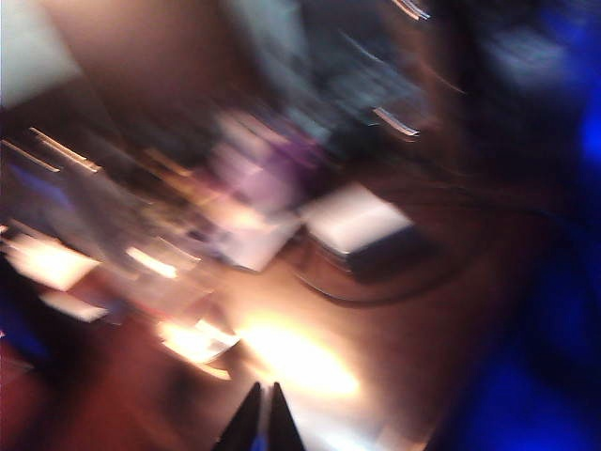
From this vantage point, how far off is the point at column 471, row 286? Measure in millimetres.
Along the camera's viewing axis, the point at column 471, row 286 is 336 millimetres out.
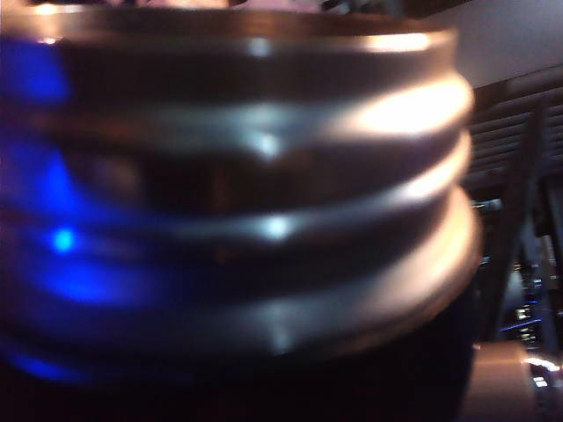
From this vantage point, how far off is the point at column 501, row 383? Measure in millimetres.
Along the camera's viewing axis, the point at column 501, row 383 is 280 millimetres out.
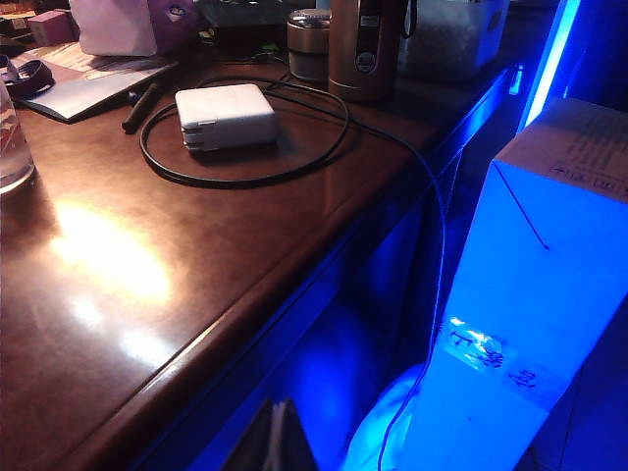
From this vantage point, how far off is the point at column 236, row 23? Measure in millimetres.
Along the camera's viewing axis, the point at column 236, row 23 is 576 millimetres out.
